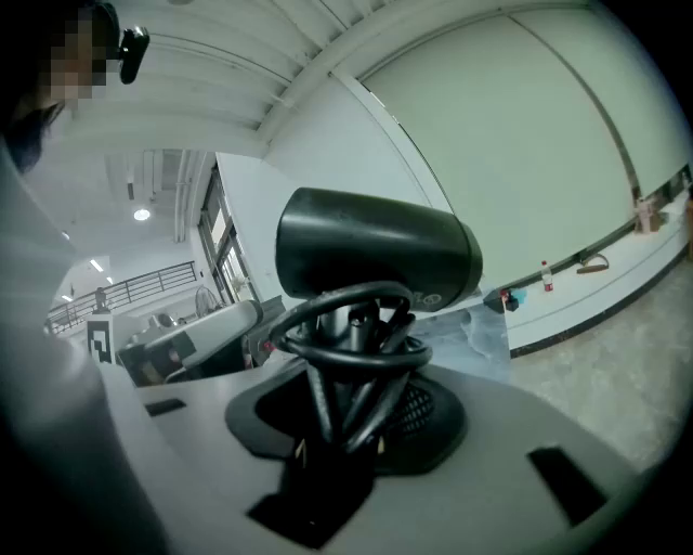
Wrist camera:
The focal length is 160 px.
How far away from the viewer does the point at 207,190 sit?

3.32 metres

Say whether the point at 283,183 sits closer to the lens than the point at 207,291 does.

Yes

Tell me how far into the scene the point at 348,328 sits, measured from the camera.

0.09 metres

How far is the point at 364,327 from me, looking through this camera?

0.09 metres

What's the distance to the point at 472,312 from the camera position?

0.46 metres

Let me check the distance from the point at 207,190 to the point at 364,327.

5.51 metres

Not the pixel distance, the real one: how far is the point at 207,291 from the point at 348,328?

6.04 metres

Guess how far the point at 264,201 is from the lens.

1.66 metres

